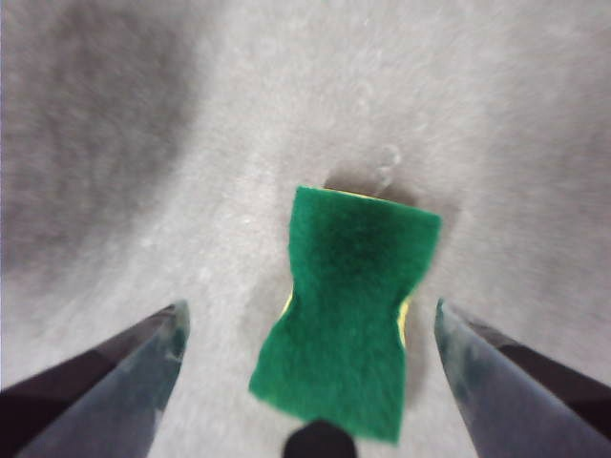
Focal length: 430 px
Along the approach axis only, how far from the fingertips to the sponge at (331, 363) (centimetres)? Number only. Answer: 3.7
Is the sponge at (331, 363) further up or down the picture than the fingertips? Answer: down
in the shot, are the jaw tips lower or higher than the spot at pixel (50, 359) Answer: higher
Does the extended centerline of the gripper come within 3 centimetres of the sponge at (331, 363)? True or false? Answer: false
